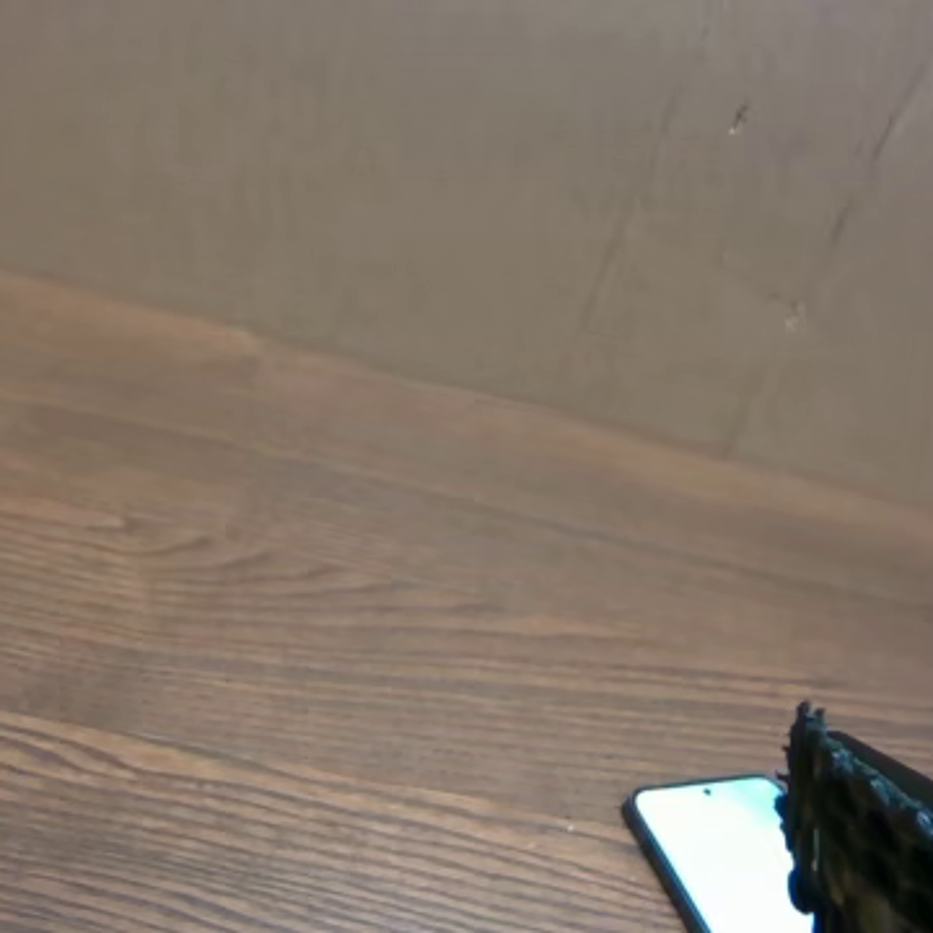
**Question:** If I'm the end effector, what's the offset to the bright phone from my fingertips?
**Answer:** 12 cm right, 19 cm down, 16 cm forward

